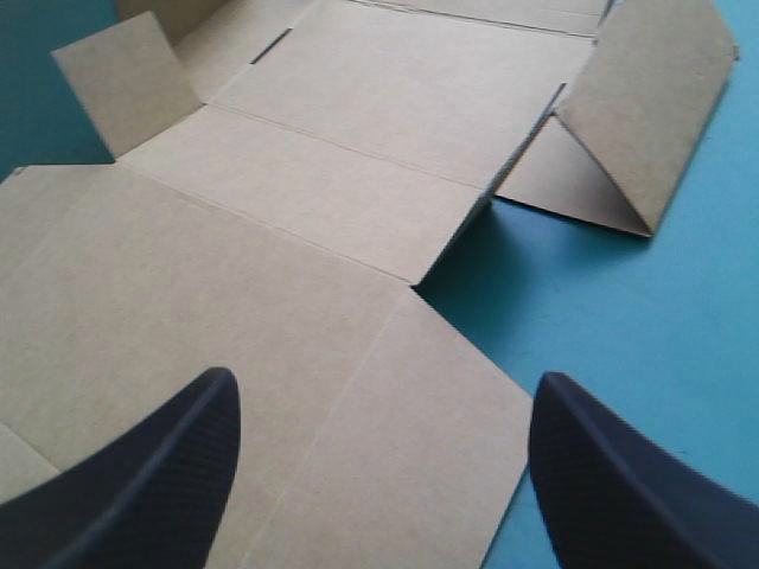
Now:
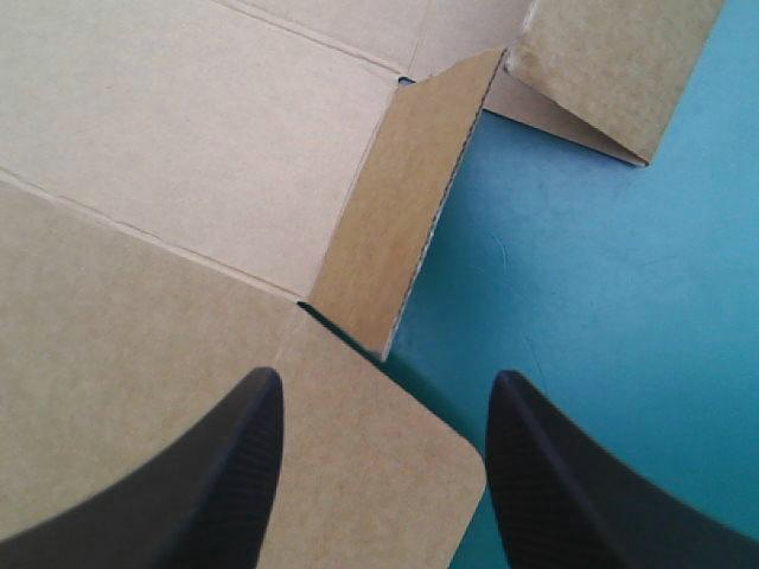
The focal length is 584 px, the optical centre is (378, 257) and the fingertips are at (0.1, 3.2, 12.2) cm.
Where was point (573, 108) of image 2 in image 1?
[599, 155]
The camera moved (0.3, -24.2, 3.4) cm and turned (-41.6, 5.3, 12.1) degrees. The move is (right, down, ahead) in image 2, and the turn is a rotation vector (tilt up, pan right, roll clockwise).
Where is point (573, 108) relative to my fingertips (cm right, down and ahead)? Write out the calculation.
Match in image 1: (599, 155)
Lens distortion: small
Corrected for the turn = (599, 155) rotated by (41.6, -5.3, -12.1) degrees = (548, -537)
Disparity in y = -537 − 108 = -645 px
Pixels from centre = -537 − 257 = -794 px
Depth = (focal length × move down − pixels from centre × move ahead) ÷ disparity = (584 × (-24.2) − (-794) × 3.4) ÷ (-645) = (-14132.8 − (-2699.6)) ÷ (-645) = -11433.2 ÷ (-645) = 17.7 cm
Right of the camera = (x − centre x) × depth ÷ focal length = (573 − 378) × 17.7 ÷ 584 = 5.9 cm
Down from the camera = (y − centre y) × depth ÷ focal length = (108 − 257) × 17.7 ÷ 584 = -4.5 cm
From the fingertips = (right, down, depth) − fingertips = (5.9, -4.5, 17.7) − (0.1, 3.2, 12.2) = (5.8, -7.7, 5.5) cm
Between the fingers? no
